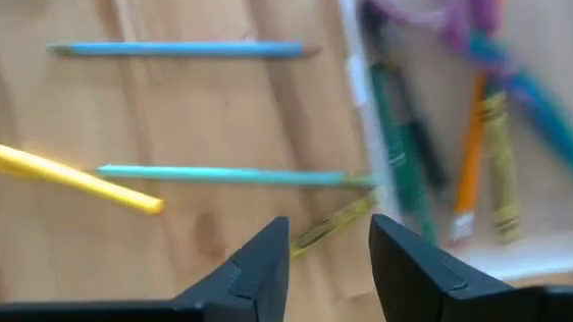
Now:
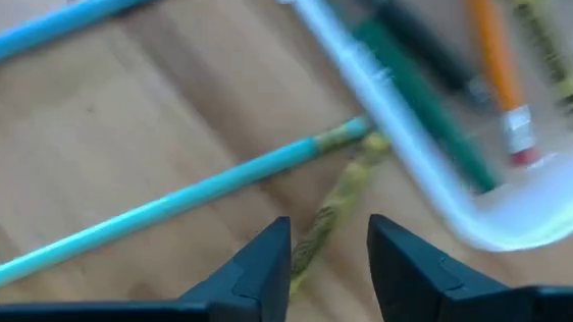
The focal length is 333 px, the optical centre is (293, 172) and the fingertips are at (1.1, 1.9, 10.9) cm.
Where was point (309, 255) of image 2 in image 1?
[311, 240]
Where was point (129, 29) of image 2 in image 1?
[267, 68]
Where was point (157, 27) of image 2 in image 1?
[283, 74]
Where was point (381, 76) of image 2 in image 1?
[397, 159]
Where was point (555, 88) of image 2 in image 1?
[494, 213]
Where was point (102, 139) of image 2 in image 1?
[225, 122]
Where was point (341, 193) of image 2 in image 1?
[344, 213]
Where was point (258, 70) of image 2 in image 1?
[329, 123]
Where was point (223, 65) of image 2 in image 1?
[311, 112]
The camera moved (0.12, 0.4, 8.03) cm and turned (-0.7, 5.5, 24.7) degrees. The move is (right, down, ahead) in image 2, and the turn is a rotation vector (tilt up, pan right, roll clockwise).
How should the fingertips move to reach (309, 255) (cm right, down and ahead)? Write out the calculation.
In image 1: (311, 240)
Lens distortion: small
With the camera's turn undone = (311, 240) rotated by (0.7, -5.5, -24.7) degrees = (306, 229)
Parallax in y = 229 - 255 = -26 px
Pixels from centre = 229 - 172 = 57 px
Depth = (focal length × move down - pixels from centre × move ahead) / parallax = (333 × 0.4 - 57 × 8.03) / (-26) = (133.2 - 457.71) / (-26) = -324.51 / (-26) = 12.5 cm
Right of the camera = (x - centre x) × depth / focal length = (309 - 293) × 12.5 / 333 = 0.6 cm
Down from the camera = (y - centre y) × depth / focal length = (255 - 172) × 12.5 / 333 = 3.1 cm
From the fingertips = (right, down, depth) - fingertips = (0.6, 3.1, 12.5) - (1.1, 1.9, 10.9) = (-0.5, 1.2, 1.6) cm
If I closed now, would that point be between the fingertips? maybe
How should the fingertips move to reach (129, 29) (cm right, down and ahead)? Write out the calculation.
In image 1: (267, 68)
Lens distortion: small
With the camera's turn undone = (267, 68) rotated by (0.7, -5.5, -24.7) degrees = (192, 89)
Parallax in x = 192 - 129 = 63 px
Pixels from centre = 192 - 293 = -101 px
Depth = (focal length × move right - pixels from centre × move ahead) / parallax = (333 × 0.12 - (-101) × 8.03) / 63 = (39.96 - (-811.03)) / 63 = 850.99 / 63 = 13.5 cm
Right of the camera = (x - centre x) × depth / focal length = (129 - 293) × 13.5 / 333 = -6.6 cm
Down from the camera = (y - centre y) × depth / focal length = (29 - 172) × 13.5 / 333 = -5.8 cm
From the fingertips = (right, down, depth) - fingertips = (-6.6, -5.8, 13.5) - (1.1, 1.9, 10.9) = (-7.7, -7.7, 2.6) cm
If I closed now, would that point be between the fingertips? no
